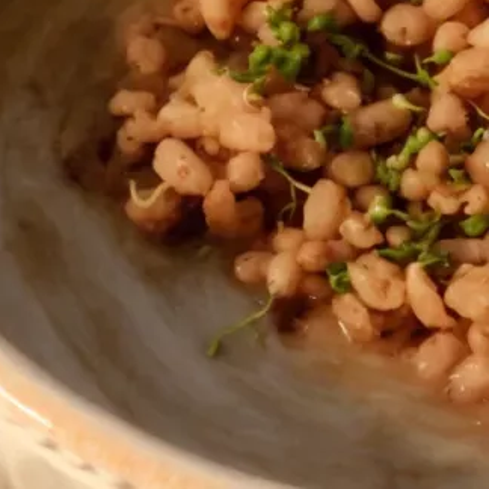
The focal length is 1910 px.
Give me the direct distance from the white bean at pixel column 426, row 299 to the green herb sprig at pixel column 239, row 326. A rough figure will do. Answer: 4 cm
